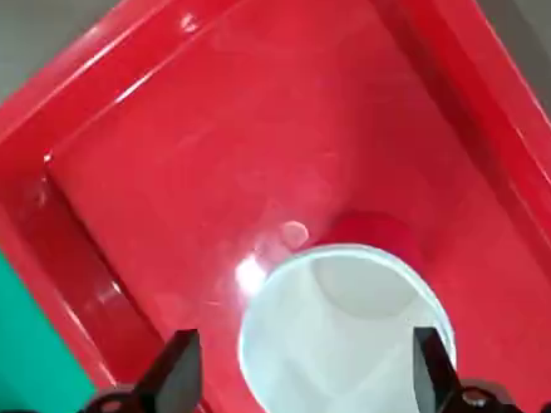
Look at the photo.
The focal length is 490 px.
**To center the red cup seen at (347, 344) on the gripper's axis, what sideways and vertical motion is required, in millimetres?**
right 13 millimetres; down 32 millimetres

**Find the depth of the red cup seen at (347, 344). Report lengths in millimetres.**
roughly 221 millimetres

